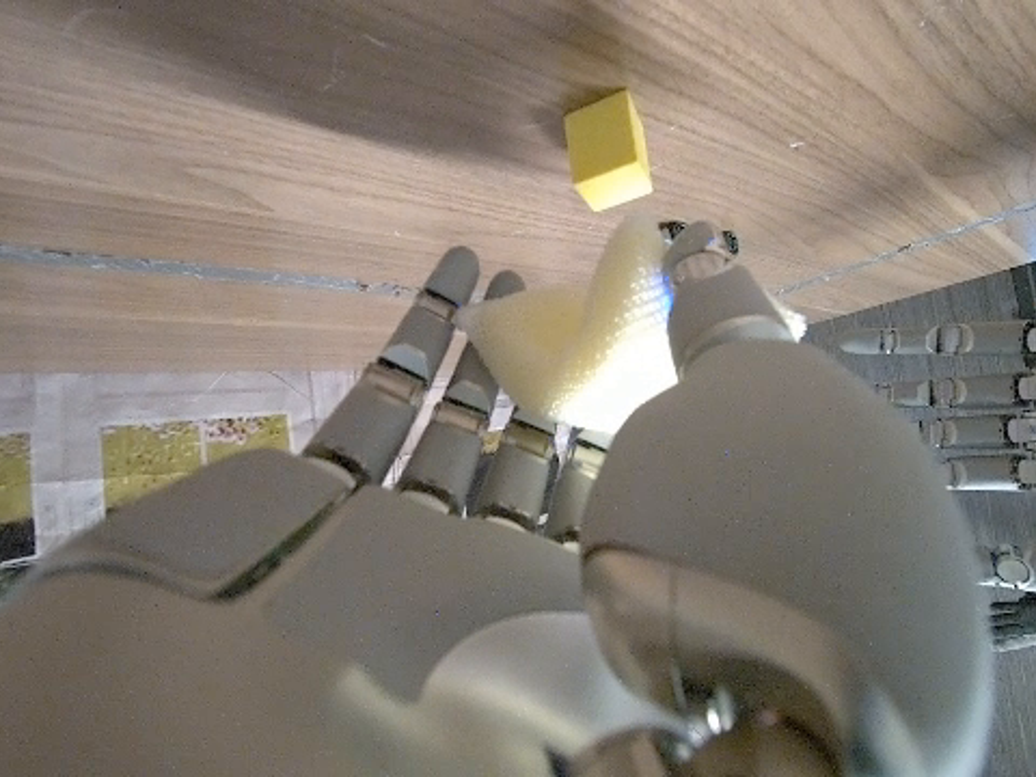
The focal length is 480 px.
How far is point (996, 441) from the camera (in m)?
0.256
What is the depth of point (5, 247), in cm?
21.0
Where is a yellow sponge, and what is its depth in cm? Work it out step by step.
Location: (609, 160)
Endpoints: (570, 164), (643, 140)
Apparent span = sqrt((643 - 570)^2 + (164 - 140)^2) = 77 px
Real span: about 2.6 cm
Depth = focal length * real span / apparent span = 480 * 2.6 / 77 = 16.2 cm
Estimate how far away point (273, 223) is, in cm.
22.0
